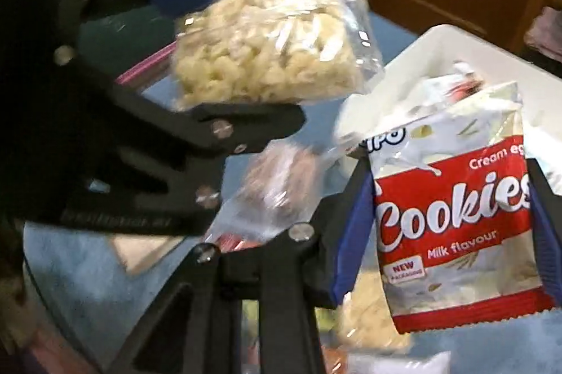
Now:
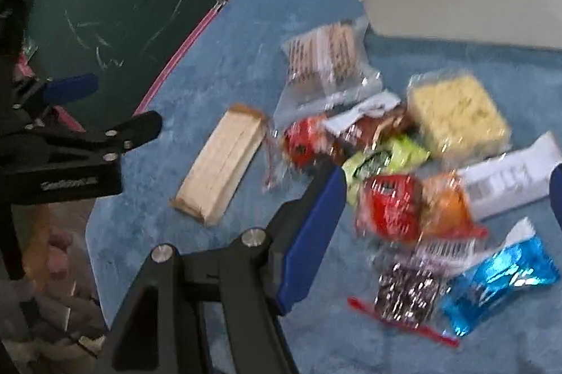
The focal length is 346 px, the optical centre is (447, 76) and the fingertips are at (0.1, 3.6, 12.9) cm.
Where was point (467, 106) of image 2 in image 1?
[382, 308]
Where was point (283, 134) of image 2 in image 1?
[216, 236]
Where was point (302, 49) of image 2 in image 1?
[262, 165]
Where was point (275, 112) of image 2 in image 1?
[218, 214]
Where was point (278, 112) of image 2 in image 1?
[219, 215]
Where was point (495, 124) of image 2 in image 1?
[398, 337]
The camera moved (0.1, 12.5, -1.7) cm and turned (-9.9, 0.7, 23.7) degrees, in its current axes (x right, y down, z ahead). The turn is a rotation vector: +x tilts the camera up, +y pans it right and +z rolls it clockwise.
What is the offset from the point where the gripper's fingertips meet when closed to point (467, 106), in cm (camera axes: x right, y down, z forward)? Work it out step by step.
Same point in image 1: (382, 308)
Lens distortion: too large to triangulate
Estimated depth ~ 27.4 cm
Right of the camera = (x - centre x) * depth / focal length = (467 - 447) * 27.4 / 346 = 1.6 cm
Down from the camera = (y - centre y) * depth / focal length = (106 - 76) * 27.4 / 346 = 2.4 cm
Offset = (right, down, depth) - fingertips = (1.6, 2.4, 27.4) - (0.1, 3.6, 12.9) = (1.5, -1.2, 14.5) cm
Would closing now pinch that exact spot? no
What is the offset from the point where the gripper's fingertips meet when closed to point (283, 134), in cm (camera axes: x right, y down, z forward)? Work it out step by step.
Same point in image 1: (216, 236)
Lens distortion: too large to triangulate
Estimated depth ~ 28.3 cm
Right of the camera ~ -14.8 cm
Down from the camera ~ 5.2 cm
Offset = (right, down, depth) - fingertips = (-14.8, 5.2, 28.3) - (0.1, 3.6, 12.9) = (-14.9, 1.6, 15.4) cm
Would closing now pinch that exact spot? no
